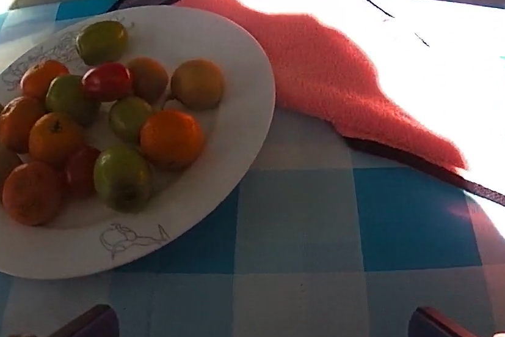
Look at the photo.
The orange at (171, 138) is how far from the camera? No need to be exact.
20 centimeters
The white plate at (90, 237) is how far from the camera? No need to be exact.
20 centimeters
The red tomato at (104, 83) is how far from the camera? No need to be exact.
22 centimeters
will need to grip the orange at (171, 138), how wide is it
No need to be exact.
3 centimeters
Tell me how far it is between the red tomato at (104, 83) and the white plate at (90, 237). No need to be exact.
8 centimeters
